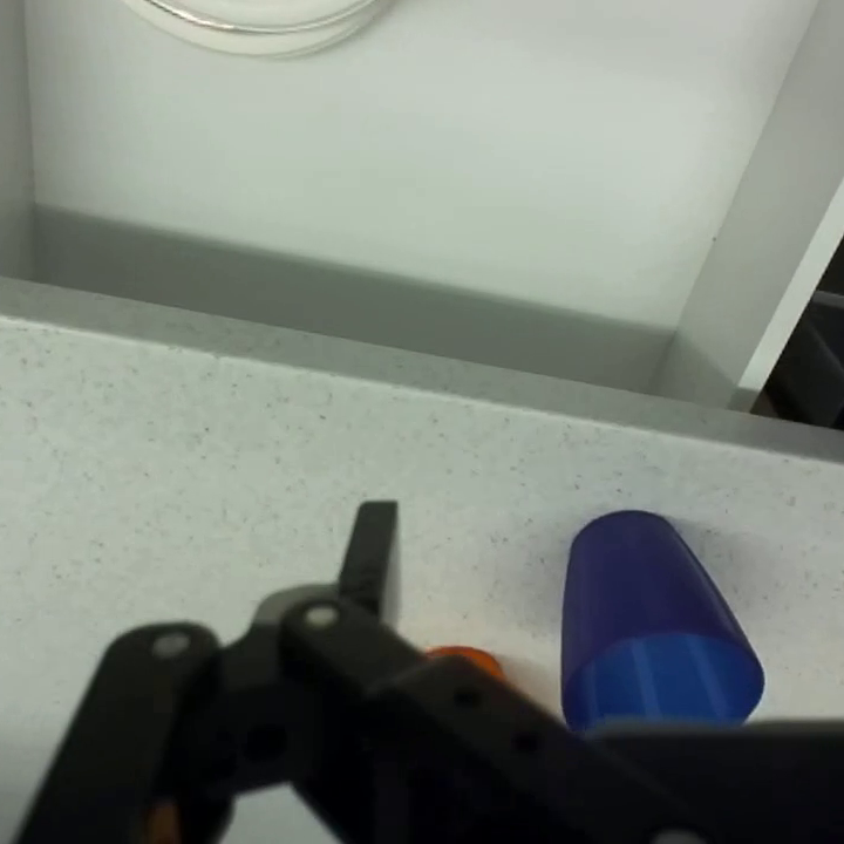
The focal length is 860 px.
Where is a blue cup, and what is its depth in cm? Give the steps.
Pixel: (659, 658)
Edge pixels: (563, 623), (731, 615)
Apparent size = √((731 − 563)² + (623 − 615)²) = 168 px
True size ≈ 6.4 cm
Distance from the camera = focal length × true size / apparent size = 860 × 6.4 / 168 = 32.8 cm
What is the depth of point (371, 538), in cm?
14.0
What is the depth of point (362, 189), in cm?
45.6
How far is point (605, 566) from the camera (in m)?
0.349
